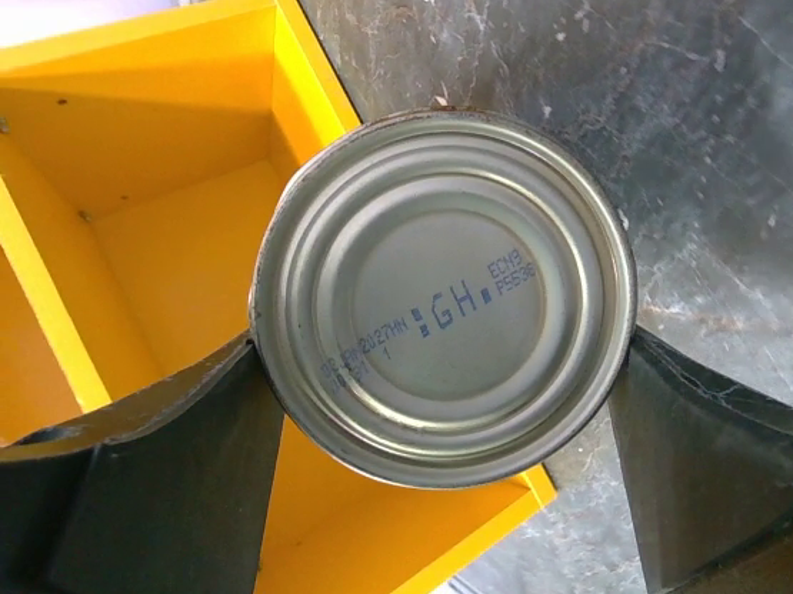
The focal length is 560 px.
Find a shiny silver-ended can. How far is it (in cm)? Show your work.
Position in the image: (443, 293)
Endpoints: (264, 239), (623, 359)
Apparent span = √((623 − 264)² + (359 − 239)²) = 379 px
True span ≈ 8.0 cm
Depth = focal length × true span / apparent span = 560 × 8.0 / 379 = 11.8 cm
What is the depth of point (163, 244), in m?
0.478
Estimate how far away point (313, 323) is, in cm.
11.7
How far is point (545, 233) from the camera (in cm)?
11.8
